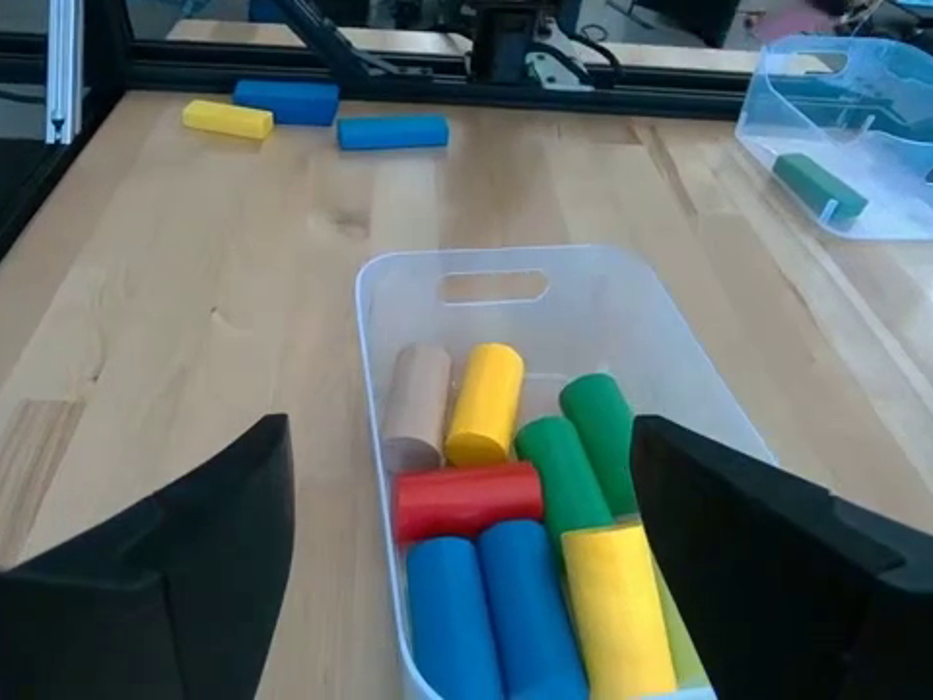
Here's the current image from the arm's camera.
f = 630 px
The straight-line distance between the gripper tips and the red block is 15.6 cm.
